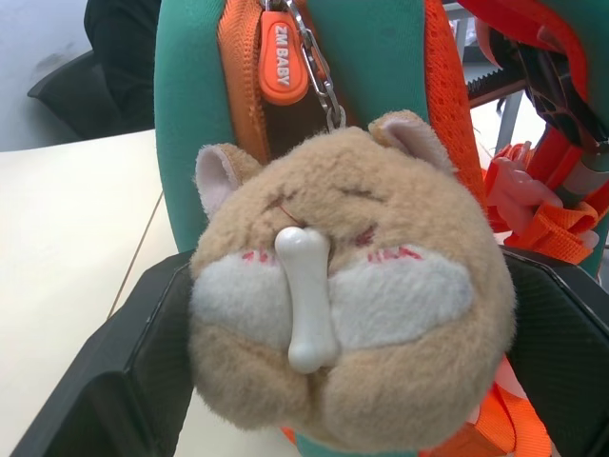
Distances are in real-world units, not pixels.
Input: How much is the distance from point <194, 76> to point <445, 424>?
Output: ~10.1 cm.
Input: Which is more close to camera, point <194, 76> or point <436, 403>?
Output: Point <436, 403>.
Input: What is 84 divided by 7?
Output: 84 divided by 7 is 12.
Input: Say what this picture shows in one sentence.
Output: A tan plush animal head with a small white bone on its face hangs from a chain in front of a green and orange bag, between dark gripper fingers.
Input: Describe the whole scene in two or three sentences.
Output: A round tan plush animal head with white cheeks and a white bone-shaped piece fills the middle of the view, with dark gripper fingers on either side. It hangs by a metal chain from a green bag with orange trim and an orange zipper tag. A pale tabletop is on the left, and orange straps and other red and black items are on the right.
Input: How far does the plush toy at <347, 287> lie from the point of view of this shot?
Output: ~6.7 cm.
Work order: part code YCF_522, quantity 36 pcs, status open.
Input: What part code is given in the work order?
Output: The part code is YCF_522.
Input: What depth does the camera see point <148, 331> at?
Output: ~6.2 cm.
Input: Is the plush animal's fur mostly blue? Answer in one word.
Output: No
